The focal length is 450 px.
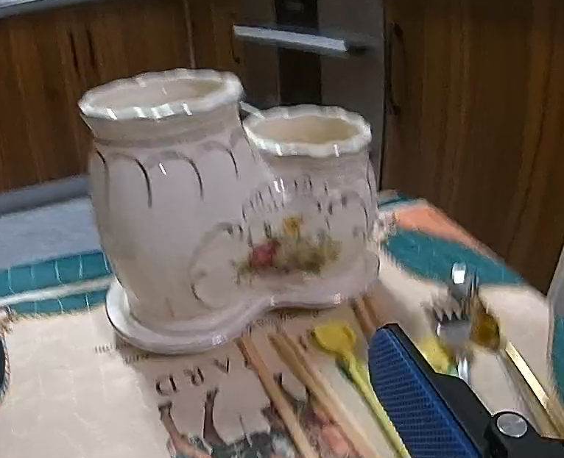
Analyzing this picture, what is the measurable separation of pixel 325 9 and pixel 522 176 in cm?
50.3

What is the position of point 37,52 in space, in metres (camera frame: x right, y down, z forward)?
(-0.813, -0.611, 1.303)

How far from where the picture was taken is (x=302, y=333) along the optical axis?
0.285 meters

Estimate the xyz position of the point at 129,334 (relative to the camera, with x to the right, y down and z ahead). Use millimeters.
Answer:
(-86, 62, 247)

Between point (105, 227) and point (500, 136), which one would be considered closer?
point (105, 227)

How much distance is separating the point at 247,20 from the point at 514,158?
0.832 metres

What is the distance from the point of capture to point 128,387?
23.7cm

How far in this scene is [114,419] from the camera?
21.6 centimetres

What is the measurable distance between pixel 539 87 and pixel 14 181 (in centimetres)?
162.3

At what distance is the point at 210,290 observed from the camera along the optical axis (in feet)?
0.775

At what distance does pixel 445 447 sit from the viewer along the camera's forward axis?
0.253ft

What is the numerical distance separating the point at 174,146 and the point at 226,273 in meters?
0.074

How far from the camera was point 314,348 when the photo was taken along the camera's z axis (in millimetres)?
273

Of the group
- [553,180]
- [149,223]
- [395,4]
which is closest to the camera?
[149,223]

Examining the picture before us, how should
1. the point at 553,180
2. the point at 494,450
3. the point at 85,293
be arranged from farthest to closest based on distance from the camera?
the point at 553,180 > the point at 85,293 > the point at 494,450

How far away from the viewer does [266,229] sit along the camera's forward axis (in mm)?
243

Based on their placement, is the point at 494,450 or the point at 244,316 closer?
the point at 494,450

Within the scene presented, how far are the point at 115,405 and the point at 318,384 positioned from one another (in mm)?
113

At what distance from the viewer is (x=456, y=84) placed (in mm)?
596

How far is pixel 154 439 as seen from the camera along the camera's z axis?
208 mm

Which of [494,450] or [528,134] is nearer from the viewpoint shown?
[494,450]

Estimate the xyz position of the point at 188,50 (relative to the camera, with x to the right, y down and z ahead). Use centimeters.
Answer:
(-32.7, -66.5, 156.8)

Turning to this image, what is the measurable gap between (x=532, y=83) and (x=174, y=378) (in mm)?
513
